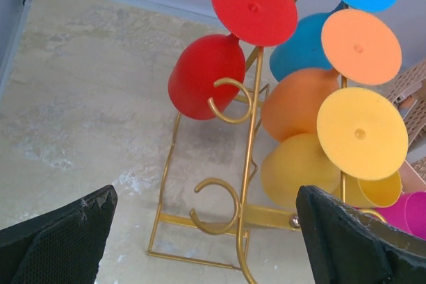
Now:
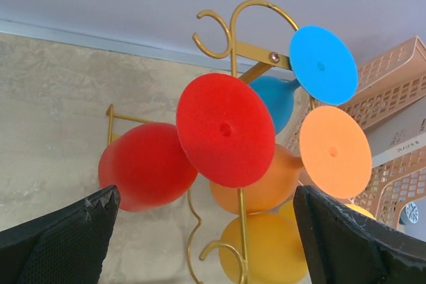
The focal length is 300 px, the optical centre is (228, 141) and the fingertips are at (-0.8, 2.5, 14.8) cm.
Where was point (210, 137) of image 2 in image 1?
[240, 12]
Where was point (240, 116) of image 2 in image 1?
out of view
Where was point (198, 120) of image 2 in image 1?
out of view
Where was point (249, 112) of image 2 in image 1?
out of view
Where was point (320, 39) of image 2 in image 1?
out of view
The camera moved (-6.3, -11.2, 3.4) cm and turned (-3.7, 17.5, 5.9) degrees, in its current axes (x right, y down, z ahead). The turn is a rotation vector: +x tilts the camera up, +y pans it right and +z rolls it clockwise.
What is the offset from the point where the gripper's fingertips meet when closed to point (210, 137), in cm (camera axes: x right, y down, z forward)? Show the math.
In image 1: (240, 12)
Lens distortion: small
With the camera's turn undone = (240, 12) rotated by (3.7, -17.5, -5.9) degrees = (130, -14)
Disparity in y = -14 - 137 = -151 px
Pixels from centre = -14 - 141 = -155 px
Depth = (focal length * move down - pixels from centre * move ahead) / disparity = (300 * (-11.2) - (-155) * 3.4) / (-151) = (-3360 - (-527)) / (-151) = -2833 / (-151) = 18.8 cm
Right of the camera = (x - centre x) * depth / focal length = (210 - 228) * 18.8 / 300 = -1.1 cm
Down from the camera = (y - centre y) * depth / focal length = (137 - 141) * 18.8 / 300 = -0.3 cm
From the fingertips = (right, down, depth) - fingertips = (-1.1, -0.3, 18.8) - (-0.8, 2.5, 14.8) = (-0.3, -2.8, 4.0) cm
Would closing now pinch that exact spot? no
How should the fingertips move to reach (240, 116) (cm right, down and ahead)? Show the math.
In image 1: out of view, so can't triangulate
Depth by eye ~ 19.6 cm
Right of the camera = (x - centre x) * depth / focal length = (240 - 228) * 19.6 / 300 = 0.8 cm
Down from the camera = (y - centre y) * depth / focal length = (116 - 141) * 19.6 / 300 = -1.6 cm
From the fingertips = (right, down, depth) - fingertips = (0.8, -1.6, 19.6) - (-0.8, 2.5, 14.8) = (1.6, -4.1, 4.8) cm
Would closing now pinch that exact spot? no
